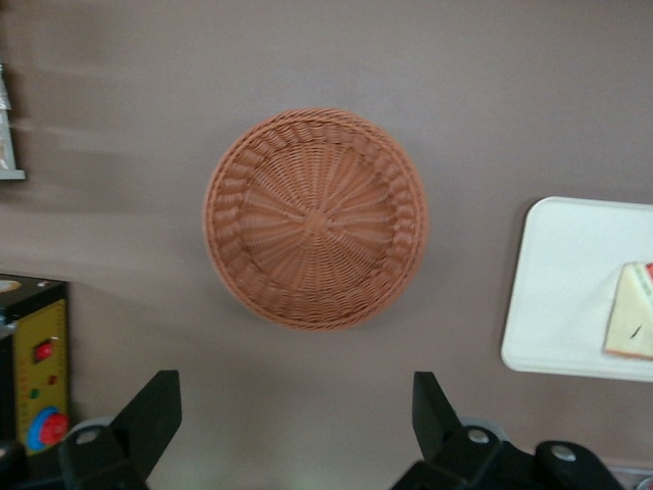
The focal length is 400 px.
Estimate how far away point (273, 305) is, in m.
0.56
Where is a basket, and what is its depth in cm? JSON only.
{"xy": [315, 218], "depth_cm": 55.6}
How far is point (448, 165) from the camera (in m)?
0.55
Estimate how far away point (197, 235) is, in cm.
57.9
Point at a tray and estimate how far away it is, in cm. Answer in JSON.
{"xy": [562, 286], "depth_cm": 58.4}
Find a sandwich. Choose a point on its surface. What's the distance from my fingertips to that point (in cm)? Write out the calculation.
Where the fingertips would meet: pixel (299, 377), depth: about 16.3 cm
Sandwich: pixel (631, 325), depth: about 55.8 cm
Forward = object depth - fingertip depth = 55.8 - 16.3 = 39.5 cm
Right of the fingertips: about 44.0 cm
Down from the fingertips: about 5.4 cm
Total distance = sqrt(forward^2 + right^2 + down^2) = sqrt(39.5^2 + 44.0^2 + 5.4^2) = 59.4 cm
